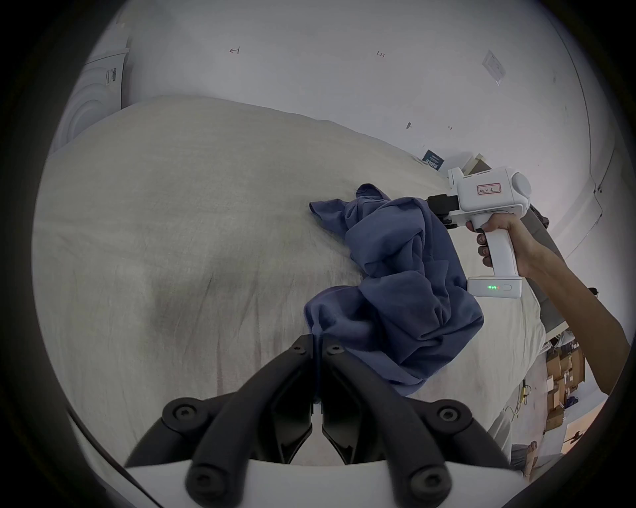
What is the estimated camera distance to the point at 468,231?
54.1 centimetres

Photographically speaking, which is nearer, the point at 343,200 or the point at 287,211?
the point at 287,211

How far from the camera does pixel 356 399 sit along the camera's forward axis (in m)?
0.056

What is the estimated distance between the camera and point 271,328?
15.8 centimetres

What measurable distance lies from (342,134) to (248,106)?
0.412 meters

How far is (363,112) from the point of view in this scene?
774 mm

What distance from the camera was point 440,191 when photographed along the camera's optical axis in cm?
68.5

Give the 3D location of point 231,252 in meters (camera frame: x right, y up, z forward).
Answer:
(-0.092, 0.002, 0.185)

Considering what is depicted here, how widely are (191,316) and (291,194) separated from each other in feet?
0.702

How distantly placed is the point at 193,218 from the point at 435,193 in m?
0.772

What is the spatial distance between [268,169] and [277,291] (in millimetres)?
224

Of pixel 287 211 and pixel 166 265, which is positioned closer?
pixel 166 265

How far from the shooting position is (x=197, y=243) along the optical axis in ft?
0.571

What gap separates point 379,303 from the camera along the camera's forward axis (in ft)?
0.521

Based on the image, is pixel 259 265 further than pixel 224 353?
Yes

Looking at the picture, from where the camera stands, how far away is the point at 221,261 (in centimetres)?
17.5

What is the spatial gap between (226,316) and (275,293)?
5.2 centimetres

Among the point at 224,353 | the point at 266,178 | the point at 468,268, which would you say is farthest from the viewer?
the point at 468,268

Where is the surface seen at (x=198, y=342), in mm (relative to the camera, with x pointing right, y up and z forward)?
(-100, -74, 125)

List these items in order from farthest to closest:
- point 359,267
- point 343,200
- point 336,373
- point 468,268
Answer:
1. point 468,268
2. point 343,200
3. point 359,267
4. point 336,373

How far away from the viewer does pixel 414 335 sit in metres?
0.144

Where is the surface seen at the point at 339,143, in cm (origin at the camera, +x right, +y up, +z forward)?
(6.8, 36.7, 54.5)

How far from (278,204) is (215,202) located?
8.7 cm
